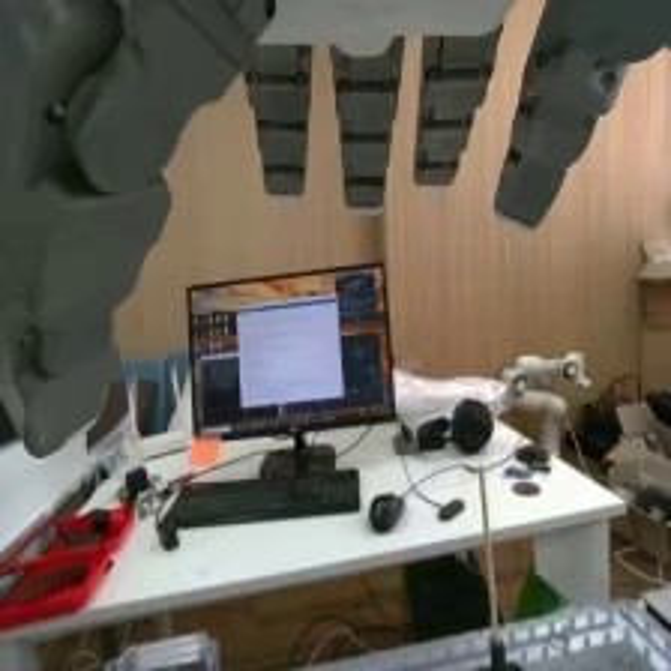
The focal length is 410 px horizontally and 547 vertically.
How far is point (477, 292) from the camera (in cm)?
261.8
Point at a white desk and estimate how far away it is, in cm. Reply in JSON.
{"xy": [322, 558], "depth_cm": 73.7}
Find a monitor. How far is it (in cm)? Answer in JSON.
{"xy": [295, 351], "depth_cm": 107.8}
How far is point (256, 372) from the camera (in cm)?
107.8
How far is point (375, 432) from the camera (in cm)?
126.7
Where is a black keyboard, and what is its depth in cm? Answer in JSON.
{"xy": [262, 501], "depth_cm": 92.1}
